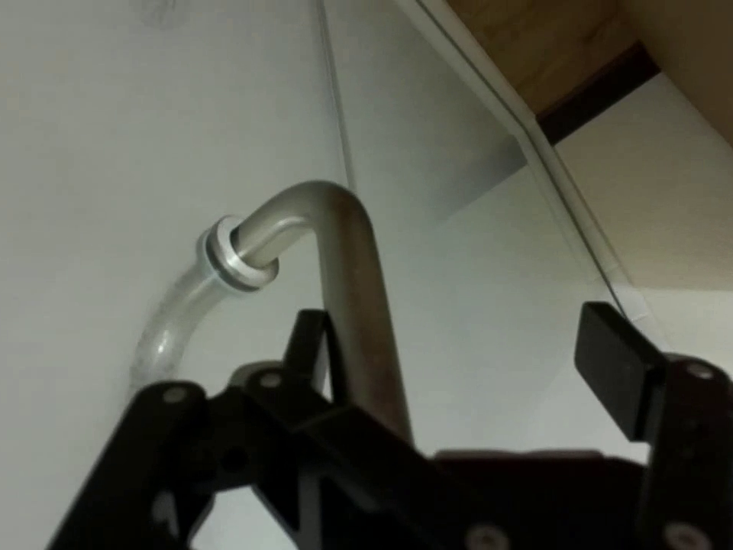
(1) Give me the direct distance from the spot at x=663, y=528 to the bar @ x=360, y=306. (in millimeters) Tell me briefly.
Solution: The distance separating the spot at x=663, y=528 and the bar @ x=360, y=306 is roughly 95mm.
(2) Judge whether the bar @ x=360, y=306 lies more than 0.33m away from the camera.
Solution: no
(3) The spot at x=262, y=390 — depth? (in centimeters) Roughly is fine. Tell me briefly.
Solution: The estimated depth of the spot at x=262, y=390 from the camera is 11cm.
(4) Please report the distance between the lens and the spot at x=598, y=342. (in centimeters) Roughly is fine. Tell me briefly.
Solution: From where the picture was taken, the spot at x=598, y=342 is about 16cm away.
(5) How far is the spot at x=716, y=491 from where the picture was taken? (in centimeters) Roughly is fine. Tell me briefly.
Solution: Seen from the camera, the spot at x=716, y=491 lies at a depth of 8cm.
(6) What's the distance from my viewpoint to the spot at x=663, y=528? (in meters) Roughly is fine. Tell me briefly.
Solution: Along the camera's viewing axis, the spot at x=663, y=528 is 0.07m out.
